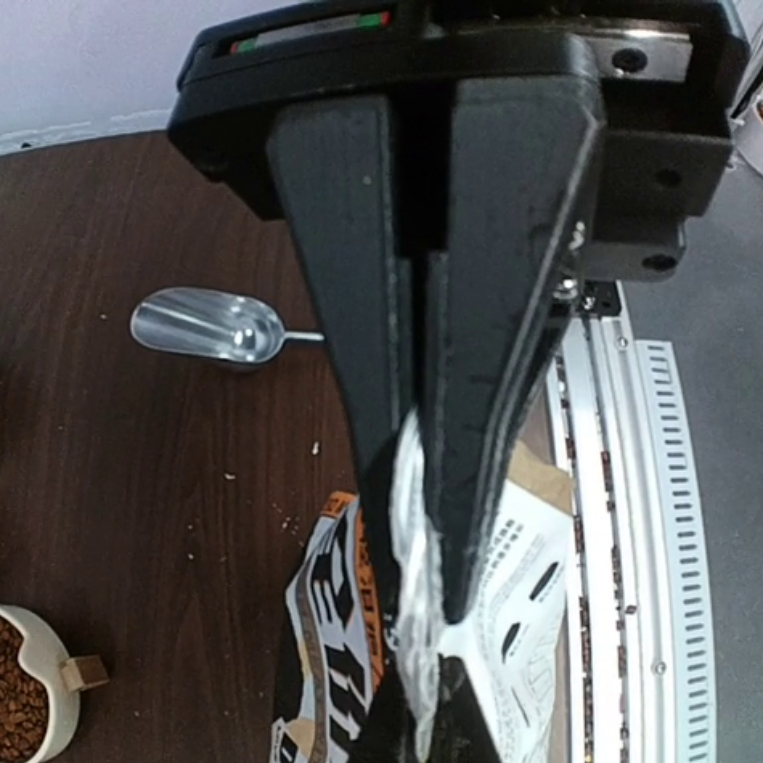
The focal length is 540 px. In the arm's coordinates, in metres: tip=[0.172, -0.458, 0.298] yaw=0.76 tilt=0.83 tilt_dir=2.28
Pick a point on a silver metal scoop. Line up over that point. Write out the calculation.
Silver metal scoop: at (235, 330)
Spot straight below the gripper: (398, 640)
Gap right in the image ≈ -0.126 m
Gap up in the image ≈ 0.210 m
Image right, in the arm's axes = (cos(yaw), sin(yaw)) = (cos(0.76), sin(0.76)) = (0.725, 0.689)
Image up, in the arm's axes = (-sin(yaw), cos(yaw)) = (-0.689, 0.725)
Move = gap right * image right + gap up * image up = -0.126 * (0.725, 0.689) + 0.210 * (-0.689, 0.725) = (-0.236, 0.065) m
Target = tip + move = (0.172, -0.458) + (-0.236, 0.065) = (-0.064, -0.393) m
Distance to move = sqrt((-0.236)^2 + 0.065^2) = 0.245 m
Lined up before the move (within 0.02 m)? 0.245 >= 0.02, so no
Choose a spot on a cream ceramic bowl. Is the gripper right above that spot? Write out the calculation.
Cream ceramic bowl: at (42, 651)
Spot straight below the gripper: (398, 640)
Gap right in the image ≈ -0.242 m
Gap up in the image ≈ -0.034 m
Image right, in the arm's axes = (cos(yaw), sin(yaw)) = (cos(0.76), sin(0.76)) = (0.725, 0.689)
Image up, in the arm's axes = (-sin(yaw), cos(yaw)) = (-0.689, 0.725)
Move = gap right * image right + gap up * image up = -0.242 * (0.725, 0.689) + (-0.034) * (-0.689, 0.725) = (-0.152, -0.191) m
Target = tip + move = (0.172, -0.458) + (-0.152, -0.191) = (0.020, -0.649) m
Distance to move = sqrt((-0.152)^2 + (-0.191)^2) = 0.244 m
Lined up (within 0.02 m)? 0.244 >= 0.02, so no
